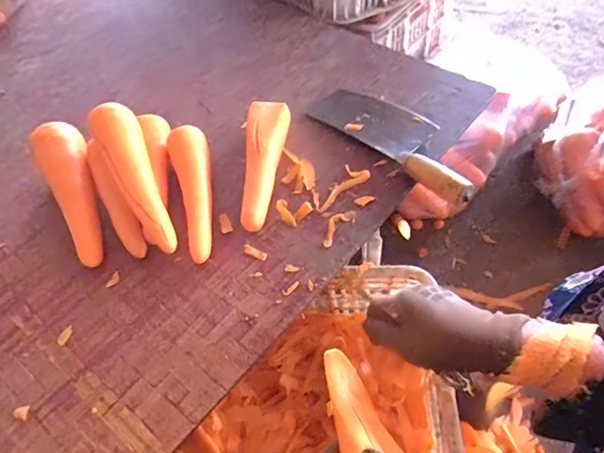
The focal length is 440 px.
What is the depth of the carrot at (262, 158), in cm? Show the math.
Edges: (273, 101), (246, 231)
Real size ≈ 16.7 cm
Size in pixels = √((273 - 246)² + (231 - 101)²) = 133 px
Distance from the camera = focal length · real size / size in pixels = 440 · 16.7 / 133 = 55.2 cm
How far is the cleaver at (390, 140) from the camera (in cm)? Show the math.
Edges: (314, 102), (472, 198)
Real size ≈ 24.3 cm
Size in pixels = √((472 - 314)² + (198 - 102)²) = 185 px
Distance from the camera = focal length · real size / size in pixels = 440 · 24.3 / 185 = 57.8 cm
